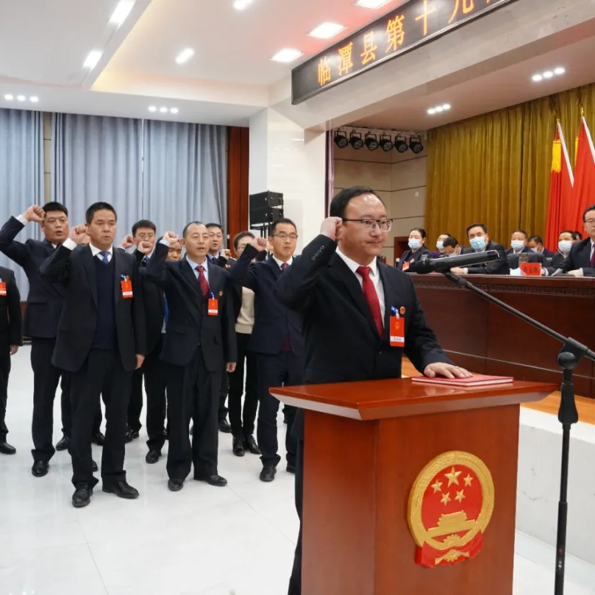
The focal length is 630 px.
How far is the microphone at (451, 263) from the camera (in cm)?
167.6
